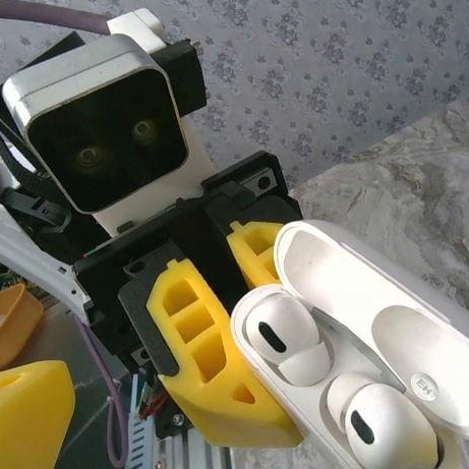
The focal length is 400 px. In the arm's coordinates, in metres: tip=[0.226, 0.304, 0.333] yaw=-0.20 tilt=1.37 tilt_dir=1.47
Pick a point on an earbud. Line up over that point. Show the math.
Earbud: pixel (283, 332)
Going straight down, the gripper lands at: (265, 375)
Error right in the image ~ 0.010 m
Error up in the image ~ 0.003 m
Image right, in the arm's axes = (cos(yaw), sin(yaw)) = (cos(-0.20), sin(-0.20)) = (0.980, -0.199)
Image up, in the arm's axes = (-sin(yaw), cos(yaw)) = (0.199, 0.980)
Move = error right * image right + error up * image up = 0.010 * (0.980, -0.199) + 0.003 * (0.199, 0.980) = (0.010, 0.001) m
Target = tip + move = (0.226, 0.304) + (0.010, 0.001) = (0.236, 0.305) m
Length of the move = sqrt(0.010**2 + 0.001**2) = 0.010 m
Already lined up (within 0.02 m)? 0.010 < 0.02, so yes
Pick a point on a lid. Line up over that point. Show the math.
Lid: pixel (457, 371)
Going straight down, the gripper lands at: (265, 375)
Error right in the image ~ 0.040 m
Error up in the image ~ -0.011 m
Image right, in the arm's axes = (cos(yaw), sin(yaw)) = (cos(-0.20), sin(-0.20)) = (0.980, -0.199)
Image up, in the arm's axes = (-sin(yaw), cos(yaw)) = (0.199, 0.980)
Move = error right * image right + error up * image up = 0.040 * (0.980, -0.199) + (-0.011) * (0.199, 0.980) = (0.037, -0.019) m
Target = tip + move = (0.226, 0.304) + (0.037, -0.019) = (0.263, 0.285) m
Length of the move = sqrt(0.037**2 + (-0.019)**2) = 0.042 m
Already lined up (within 0.02 m)? 0.042 >= 0.02, so no
